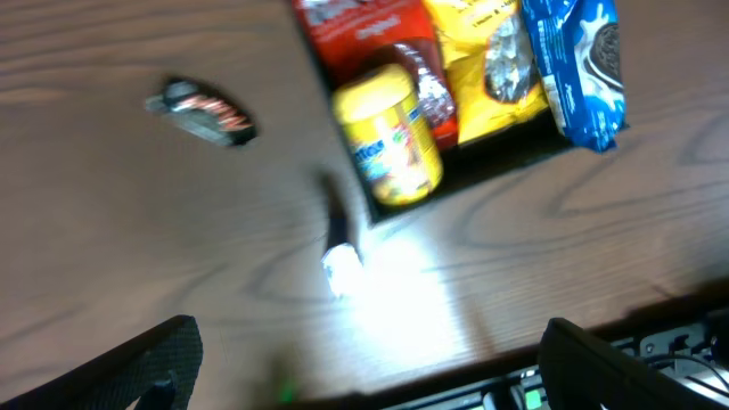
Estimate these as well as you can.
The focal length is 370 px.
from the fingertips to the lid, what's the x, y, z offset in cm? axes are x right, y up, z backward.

(0.5, 10.6, -14.3)

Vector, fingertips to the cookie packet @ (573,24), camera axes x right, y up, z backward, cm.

(12.9, 14.6, -13.1)

